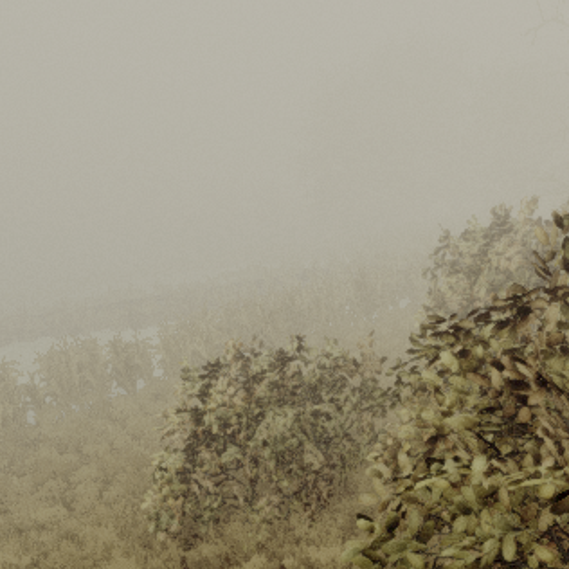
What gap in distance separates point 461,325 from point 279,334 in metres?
13.8

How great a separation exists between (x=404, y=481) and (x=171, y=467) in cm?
477

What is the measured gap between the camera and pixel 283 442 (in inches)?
283

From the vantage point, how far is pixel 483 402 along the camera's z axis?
3715mm

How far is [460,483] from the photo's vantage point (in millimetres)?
3445

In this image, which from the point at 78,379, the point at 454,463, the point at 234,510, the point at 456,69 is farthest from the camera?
the point at 456,69

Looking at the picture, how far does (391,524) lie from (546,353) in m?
1.64

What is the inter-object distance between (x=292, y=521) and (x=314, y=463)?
36.4 inches

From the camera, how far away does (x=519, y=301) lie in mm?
4076

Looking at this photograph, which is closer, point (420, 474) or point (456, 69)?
point (420, 474)

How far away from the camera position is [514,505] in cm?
324

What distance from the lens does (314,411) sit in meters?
7.69

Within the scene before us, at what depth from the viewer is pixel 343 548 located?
6278 millimetres

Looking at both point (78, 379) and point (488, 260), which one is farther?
point (78, 379)

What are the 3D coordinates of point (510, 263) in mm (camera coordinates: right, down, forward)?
(3486, -288, 8674)

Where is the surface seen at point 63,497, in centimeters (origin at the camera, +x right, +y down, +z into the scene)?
(-391, 387, 1032)

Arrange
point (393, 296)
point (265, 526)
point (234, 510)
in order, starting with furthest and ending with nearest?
1. point (393, 296)
2. point (234, 510)
3. point (265, 526)

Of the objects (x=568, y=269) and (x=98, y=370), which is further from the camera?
(x=98, y=370)
